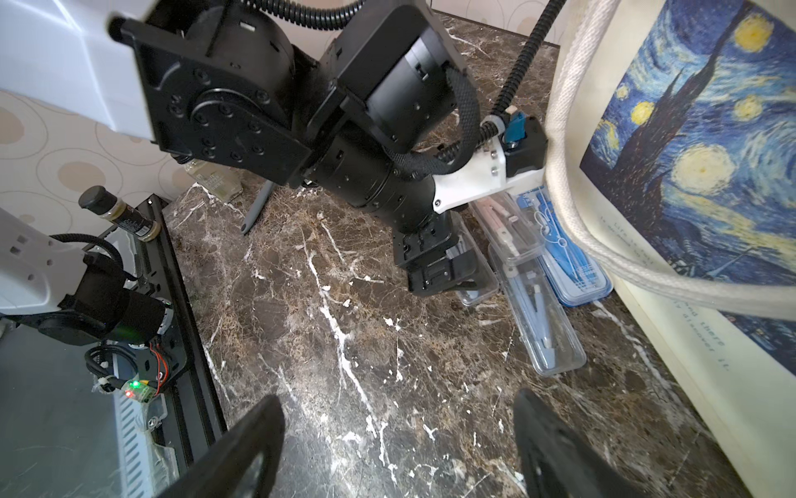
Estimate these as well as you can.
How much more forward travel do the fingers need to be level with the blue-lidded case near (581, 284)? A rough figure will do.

Approximately 17 centimeters.

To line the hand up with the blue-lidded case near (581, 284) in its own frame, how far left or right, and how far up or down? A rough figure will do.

Aligning the claw with the blue-lidded case near (581, 284) in gripper coordinates takes 18 centimeters right and 7 centimeters down.

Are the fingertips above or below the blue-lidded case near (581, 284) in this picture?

The fingertips appear below the blue-lidded case near (581, 284) in the picture.

